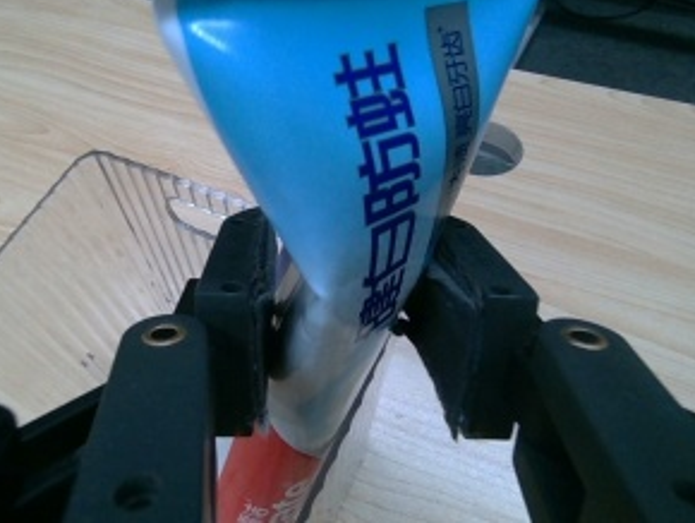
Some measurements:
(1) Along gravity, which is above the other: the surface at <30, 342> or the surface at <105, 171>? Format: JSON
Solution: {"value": "surface at <105, 171>"}
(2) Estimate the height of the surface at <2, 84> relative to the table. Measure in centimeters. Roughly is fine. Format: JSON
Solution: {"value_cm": 0}
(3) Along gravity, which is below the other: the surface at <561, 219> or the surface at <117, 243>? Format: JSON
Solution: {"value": "surface at <561, 219>"}
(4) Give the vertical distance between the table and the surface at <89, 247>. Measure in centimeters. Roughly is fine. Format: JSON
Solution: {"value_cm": 9}
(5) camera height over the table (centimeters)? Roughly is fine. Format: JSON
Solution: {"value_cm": 22}
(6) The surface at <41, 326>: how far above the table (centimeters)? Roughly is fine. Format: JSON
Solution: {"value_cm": 8}
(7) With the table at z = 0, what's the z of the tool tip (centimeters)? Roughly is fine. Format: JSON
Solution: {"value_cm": 13}
